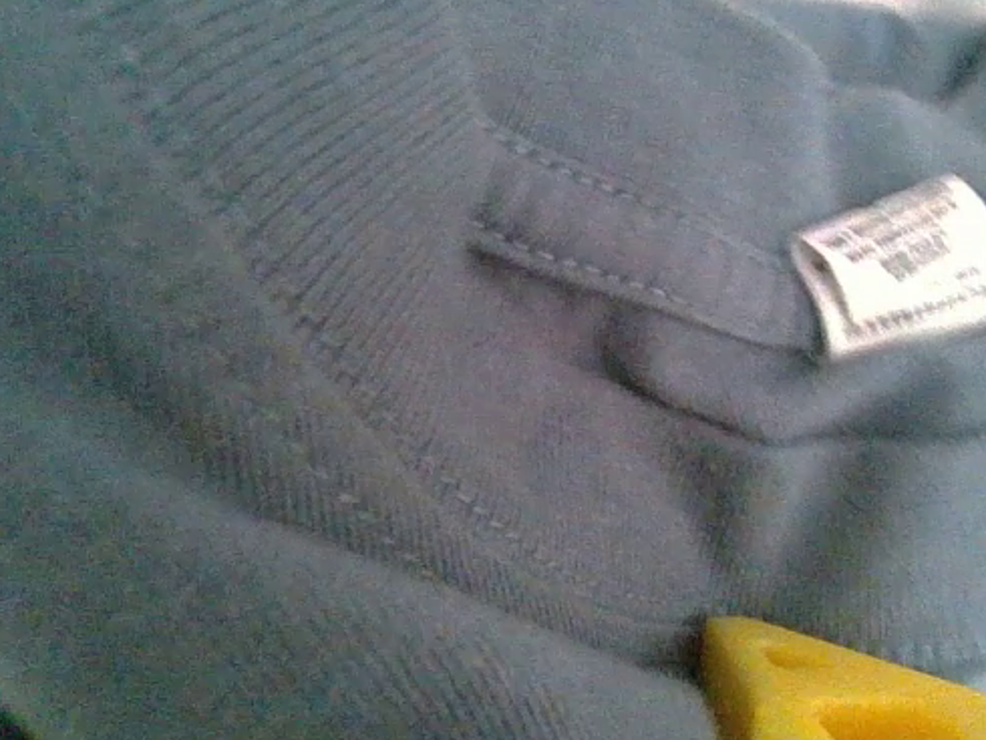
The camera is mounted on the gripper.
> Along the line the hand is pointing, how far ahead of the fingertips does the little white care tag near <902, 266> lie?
Something like 3.1 cm.
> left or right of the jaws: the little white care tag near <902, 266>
From what I can see, right.
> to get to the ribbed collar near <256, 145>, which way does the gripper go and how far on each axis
It's 2.6 cm left, 5.9 cm up and 0.1 cm forward.
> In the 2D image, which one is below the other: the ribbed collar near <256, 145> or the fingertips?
The fingertips appear below the ribbed collar near <256, 145> in the 2D image.
